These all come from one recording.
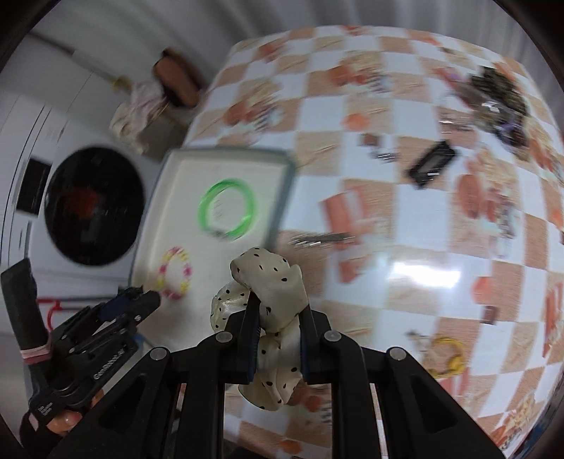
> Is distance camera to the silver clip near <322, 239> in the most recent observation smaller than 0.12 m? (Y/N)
N
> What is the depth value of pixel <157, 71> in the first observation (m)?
0.463 m
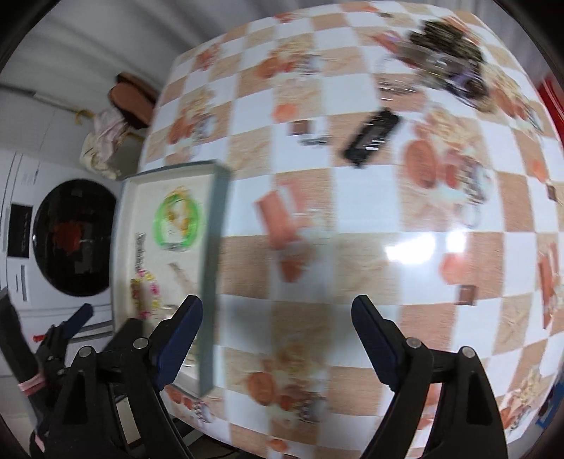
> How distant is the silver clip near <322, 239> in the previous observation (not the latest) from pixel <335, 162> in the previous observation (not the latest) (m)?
0.093 m
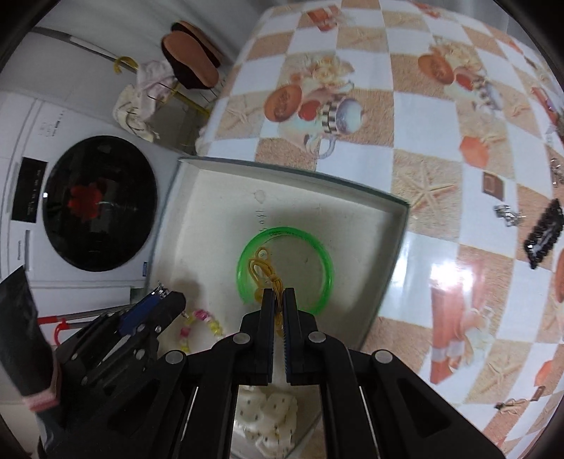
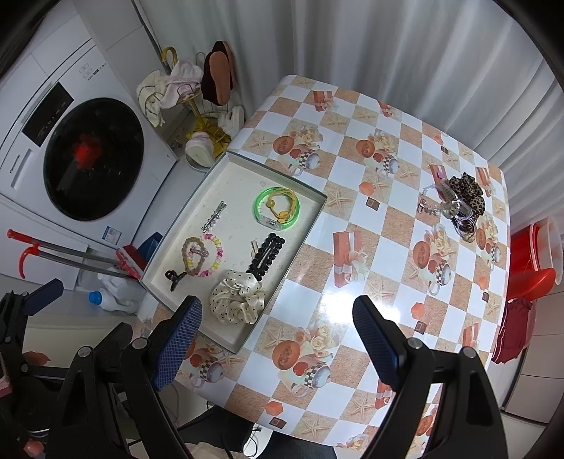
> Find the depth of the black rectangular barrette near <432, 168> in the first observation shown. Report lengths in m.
0.186 m
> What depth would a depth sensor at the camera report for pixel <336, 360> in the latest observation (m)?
0.311 m
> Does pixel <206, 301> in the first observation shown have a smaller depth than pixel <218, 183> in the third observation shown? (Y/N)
N
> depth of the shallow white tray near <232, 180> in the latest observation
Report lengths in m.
0.403 m
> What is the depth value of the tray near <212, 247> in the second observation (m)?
0.229 m
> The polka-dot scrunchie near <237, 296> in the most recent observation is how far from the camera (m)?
0.329 m
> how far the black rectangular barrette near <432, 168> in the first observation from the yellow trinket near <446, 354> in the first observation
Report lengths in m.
0.206 m
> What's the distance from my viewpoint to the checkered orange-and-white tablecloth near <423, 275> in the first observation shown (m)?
0.182 m
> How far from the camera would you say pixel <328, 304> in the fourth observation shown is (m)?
0.338 m
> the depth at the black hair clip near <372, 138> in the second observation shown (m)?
0.186 m
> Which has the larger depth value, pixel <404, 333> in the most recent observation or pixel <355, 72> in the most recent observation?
Pixel <355, 72> in the most recent observation
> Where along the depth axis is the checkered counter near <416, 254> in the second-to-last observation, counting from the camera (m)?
0.137 m
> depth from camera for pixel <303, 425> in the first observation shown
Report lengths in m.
0.197 m
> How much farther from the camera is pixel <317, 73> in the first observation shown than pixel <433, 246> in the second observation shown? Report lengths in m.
0.104 m
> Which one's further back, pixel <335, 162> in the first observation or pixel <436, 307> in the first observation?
Pixel <335, 162> in the first observation
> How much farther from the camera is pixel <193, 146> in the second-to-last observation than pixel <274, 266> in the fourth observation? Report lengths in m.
0.711 m
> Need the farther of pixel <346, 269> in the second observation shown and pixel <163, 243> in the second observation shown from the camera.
Pixel <163, 243> in the second observation shown
